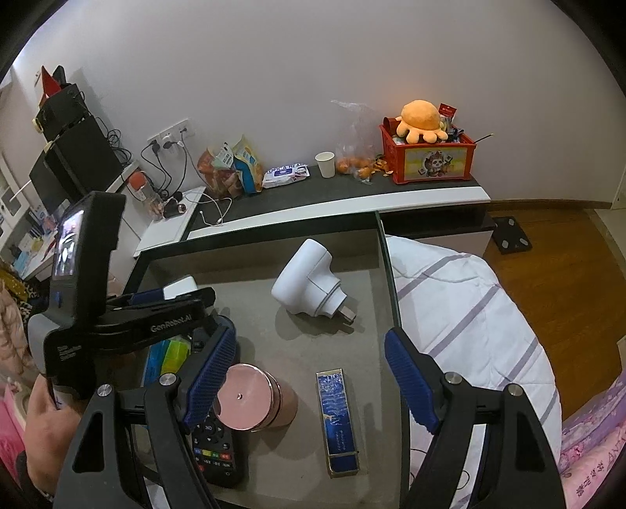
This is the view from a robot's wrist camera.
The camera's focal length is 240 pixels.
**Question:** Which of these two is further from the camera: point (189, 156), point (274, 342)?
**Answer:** point (189, 156)

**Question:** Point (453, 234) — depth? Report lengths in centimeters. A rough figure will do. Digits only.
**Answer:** 77

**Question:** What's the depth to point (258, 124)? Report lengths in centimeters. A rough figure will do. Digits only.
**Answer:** 84

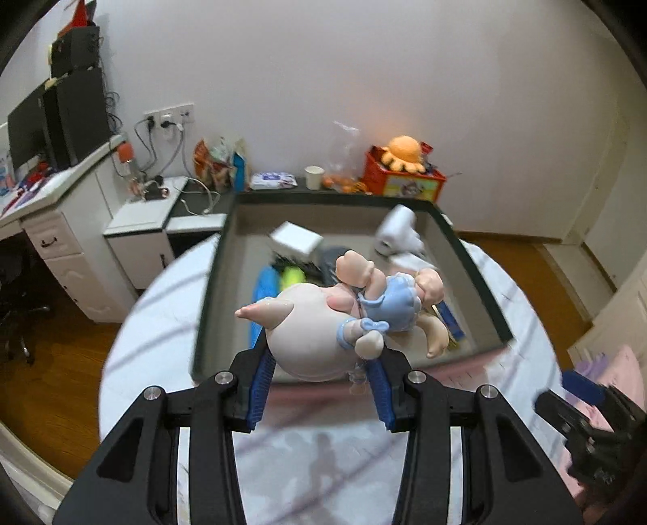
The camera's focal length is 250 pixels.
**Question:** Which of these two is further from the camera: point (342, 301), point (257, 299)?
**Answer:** point (257, 299)

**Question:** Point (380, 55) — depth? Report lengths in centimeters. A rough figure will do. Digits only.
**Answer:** 74

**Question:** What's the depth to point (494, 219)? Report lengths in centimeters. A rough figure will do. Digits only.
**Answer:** 150

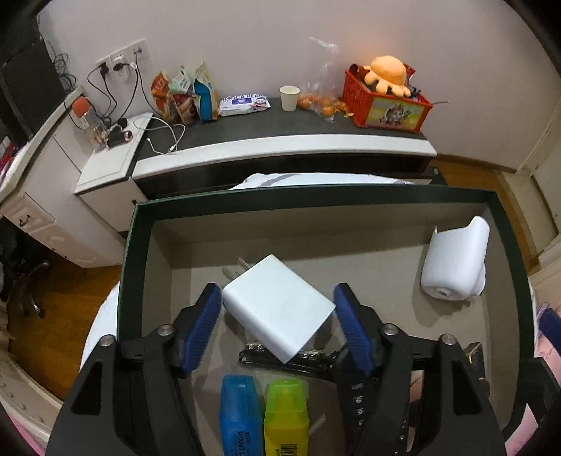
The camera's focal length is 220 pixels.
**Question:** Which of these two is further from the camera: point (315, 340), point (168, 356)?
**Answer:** point (315, 340)

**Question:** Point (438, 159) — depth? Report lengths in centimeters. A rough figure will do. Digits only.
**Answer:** 119

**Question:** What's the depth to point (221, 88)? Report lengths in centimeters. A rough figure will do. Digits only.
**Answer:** 72

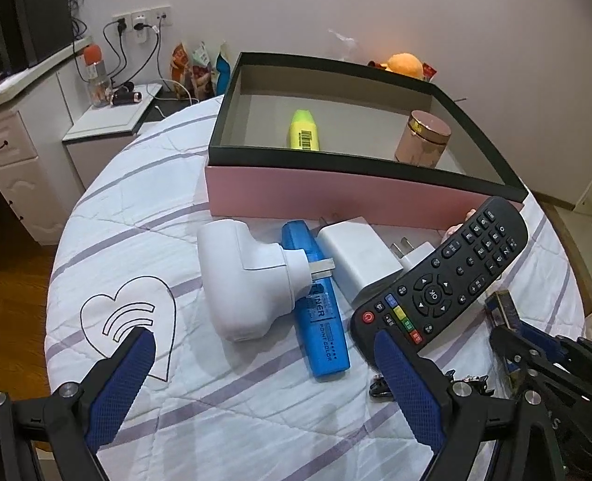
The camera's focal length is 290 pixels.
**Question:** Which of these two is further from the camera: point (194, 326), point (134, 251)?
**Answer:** point (134, 251)

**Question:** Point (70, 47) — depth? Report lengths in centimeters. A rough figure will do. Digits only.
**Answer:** 62

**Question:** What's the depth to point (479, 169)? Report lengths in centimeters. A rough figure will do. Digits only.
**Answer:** 27

